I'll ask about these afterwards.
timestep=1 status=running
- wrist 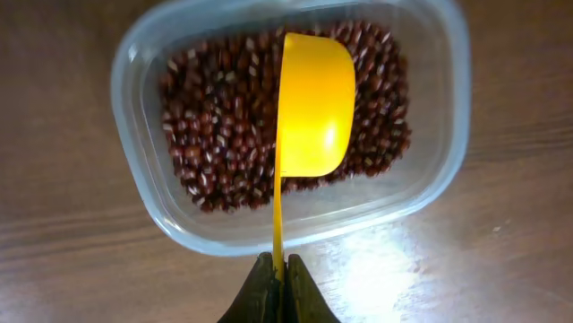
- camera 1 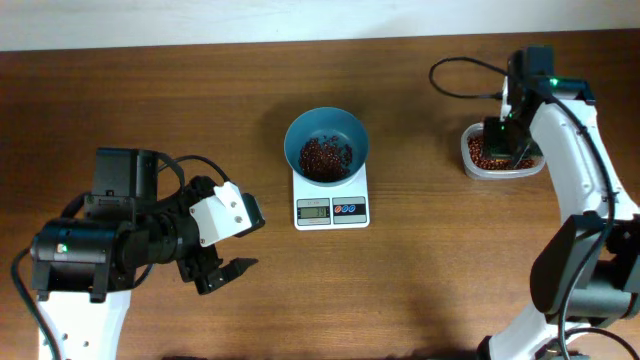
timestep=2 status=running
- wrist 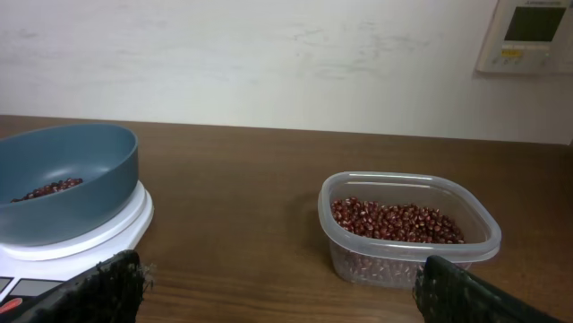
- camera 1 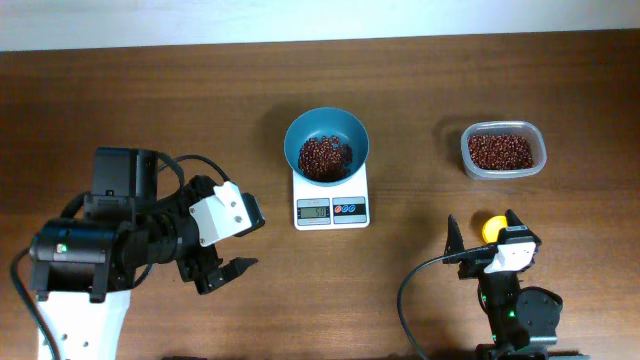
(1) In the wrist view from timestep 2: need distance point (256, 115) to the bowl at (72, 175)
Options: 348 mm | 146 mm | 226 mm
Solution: 348 mm
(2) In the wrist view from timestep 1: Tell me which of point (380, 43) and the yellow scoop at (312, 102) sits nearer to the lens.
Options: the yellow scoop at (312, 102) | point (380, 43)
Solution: the yellow scoop at (312, 102)
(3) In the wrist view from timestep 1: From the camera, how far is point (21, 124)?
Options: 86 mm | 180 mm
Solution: 180 mm
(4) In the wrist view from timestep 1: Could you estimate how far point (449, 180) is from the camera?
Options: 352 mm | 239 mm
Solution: 239 mm
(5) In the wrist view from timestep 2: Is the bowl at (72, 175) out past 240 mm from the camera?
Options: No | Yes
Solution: Yes
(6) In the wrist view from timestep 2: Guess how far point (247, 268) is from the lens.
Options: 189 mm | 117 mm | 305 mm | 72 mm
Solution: 305 mm
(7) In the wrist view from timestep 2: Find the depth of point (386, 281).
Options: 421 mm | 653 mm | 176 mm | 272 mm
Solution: 272 mm
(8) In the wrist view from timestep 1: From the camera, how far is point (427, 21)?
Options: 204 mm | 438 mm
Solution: 204 mm
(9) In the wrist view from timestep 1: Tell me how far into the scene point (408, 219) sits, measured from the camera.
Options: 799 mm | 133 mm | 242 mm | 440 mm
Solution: 242 mm
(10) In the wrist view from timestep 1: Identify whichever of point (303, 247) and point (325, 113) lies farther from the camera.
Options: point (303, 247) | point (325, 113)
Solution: point (303, 247)
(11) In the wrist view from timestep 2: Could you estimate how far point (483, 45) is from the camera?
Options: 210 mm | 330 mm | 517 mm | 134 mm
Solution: 517 mm
